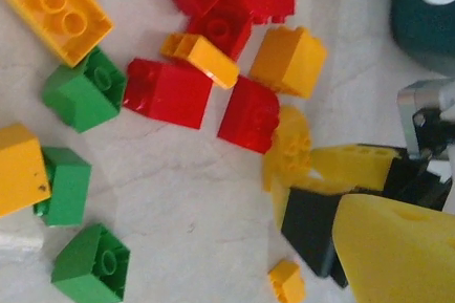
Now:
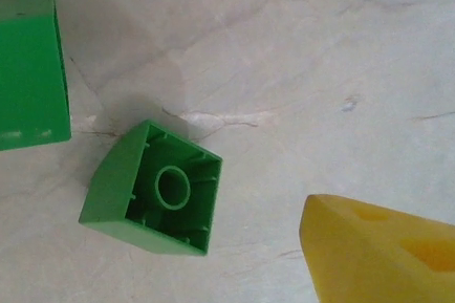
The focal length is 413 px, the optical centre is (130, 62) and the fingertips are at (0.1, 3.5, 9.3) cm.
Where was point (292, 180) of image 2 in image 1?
[160, 270]
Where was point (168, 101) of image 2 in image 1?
[108, 214]
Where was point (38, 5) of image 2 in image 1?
[78, 158]
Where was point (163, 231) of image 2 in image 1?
[106, 284]
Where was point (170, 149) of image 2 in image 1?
[108, 241]
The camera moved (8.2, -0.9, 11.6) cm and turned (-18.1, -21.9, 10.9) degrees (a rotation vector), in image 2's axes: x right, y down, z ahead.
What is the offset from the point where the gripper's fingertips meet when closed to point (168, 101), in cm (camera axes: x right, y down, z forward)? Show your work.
Match in image 1: (108, 214)
Lens distortion: small
Without the rotation = (108, 214) rotated by (18.1, 21.9, -10.9) degrees = (285, 68)
Shift in x = 285 - 168 = 117 px
Pixels from centre = 285 - 130 = 155 px
Depth = (focal length * move right - pixels from centre * move ahead) / shift = (413 * 8.2 - 155 * 11.6) / 117 = (3386.6 - 1798) / 117 = 1588.6 / 117 = 13.6 cm
Right of the camera = (x - centre x) * depth / focal length = (168 - 130) * 13.6 / 413 = 1.3 cm
Down from the camera = (y - centre y) * depth / focal length = (101 - 62) * 13.6 / 413 = 1.3 cm
From the fingertips = (right, down, depth) - fingertips = (1.3, 1.3, 13.6) - (0.1, 3.5, 9.3) = (1.2, -2.2, 4.3) cm
If I closed now, would that point be between the fingertips? no
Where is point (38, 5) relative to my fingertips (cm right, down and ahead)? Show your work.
Match in image 1: (78, 158)
Lens distortion: small
Without the rotation = (78, 158) rotated by (18.1, 21.9, -10.9) degrees = (245, 19)
Shift in x = 245 - 38 = 207 px
Pixels from centre = 245 - 130 = 115 px
Depth = (focal length * move right - pixels from centre * move ahead) / shift = (413 * 8.2 - 115 * 11.6) / 207 = (3386.6 - 1334) / 207 = 2052.6 / 207 = 9.9 cm
Right of the camera = (x - centre x) * depth / focal length = (38 - 130) * 9.9 / 413 = -2.2 cm
Down from the camera = (y - centre y) * depth / focal length = (5 - 62) * 9.9 / 413 = -1.4 cm
From the fingertips = (right, down, depth) - fingertips = (-2.2, -1.4, 9.9) - (0.1, 3.5, 9.3) = (-2.3, -4.9, 0.6) cm
If I closed now, would that point be between the fingertips? no
